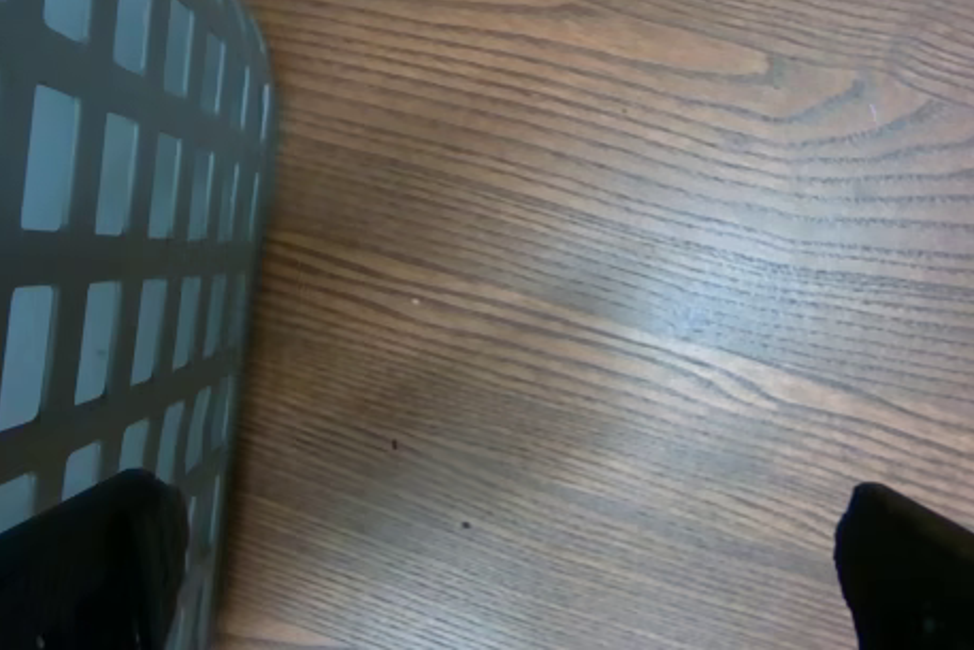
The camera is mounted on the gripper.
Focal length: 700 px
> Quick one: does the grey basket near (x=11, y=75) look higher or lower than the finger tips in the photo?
higher
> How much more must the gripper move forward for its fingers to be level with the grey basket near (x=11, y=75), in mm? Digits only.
50
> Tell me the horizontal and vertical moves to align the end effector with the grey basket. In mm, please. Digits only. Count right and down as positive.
(-84, -50)
